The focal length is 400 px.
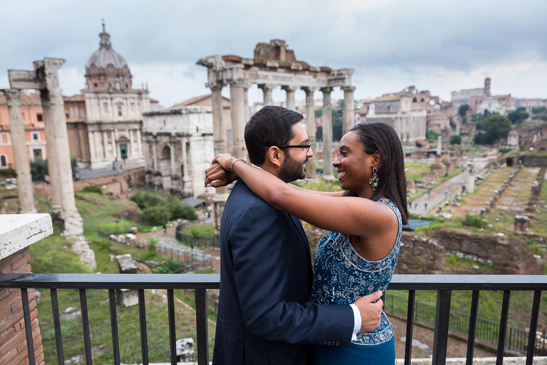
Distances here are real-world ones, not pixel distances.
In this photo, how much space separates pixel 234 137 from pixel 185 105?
32080mm

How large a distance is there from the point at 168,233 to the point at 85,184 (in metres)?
12.7

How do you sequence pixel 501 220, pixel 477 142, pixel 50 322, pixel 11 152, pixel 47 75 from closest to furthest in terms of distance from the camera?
pixel 50 322 < pixel 47 75 < pixel 501 220 < pixel 11 152 < pixel 477 142

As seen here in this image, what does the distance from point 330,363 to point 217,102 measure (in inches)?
592

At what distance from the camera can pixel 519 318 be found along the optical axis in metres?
11.0

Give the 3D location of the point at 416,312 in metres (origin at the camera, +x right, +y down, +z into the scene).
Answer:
(4.10, 3.71, 11.55)

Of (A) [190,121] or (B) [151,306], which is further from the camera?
(A) [190,121]

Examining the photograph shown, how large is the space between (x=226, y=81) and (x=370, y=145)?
1417cm

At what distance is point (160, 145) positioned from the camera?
3781 centimetres

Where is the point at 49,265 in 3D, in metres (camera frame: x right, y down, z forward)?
(-6.67, 2.48, 12.01)

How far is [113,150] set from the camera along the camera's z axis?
44844 mm

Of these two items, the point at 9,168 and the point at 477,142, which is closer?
the point at 9,168

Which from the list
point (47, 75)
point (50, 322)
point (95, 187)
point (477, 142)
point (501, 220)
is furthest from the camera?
point (477, 142)

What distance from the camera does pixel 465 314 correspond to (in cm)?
1045

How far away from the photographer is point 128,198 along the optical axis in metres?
32.6

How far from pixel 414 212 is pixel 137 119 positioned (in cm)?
3315

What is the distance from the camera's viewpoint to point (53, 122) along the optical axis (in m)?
15.0

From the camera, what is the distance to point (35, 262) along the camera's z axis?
11.9m

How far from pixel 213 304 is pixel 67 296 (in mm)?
3897

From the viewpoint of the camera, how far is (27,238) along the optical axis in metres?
2.50

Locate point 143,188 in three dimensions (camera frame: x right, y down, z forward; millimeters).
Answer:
(-12497, 576, 38625)

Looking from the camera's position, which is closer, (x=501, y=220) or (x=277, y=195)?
(x=277, y=195)

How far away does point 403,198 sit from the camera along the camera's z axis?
1983 millimetres
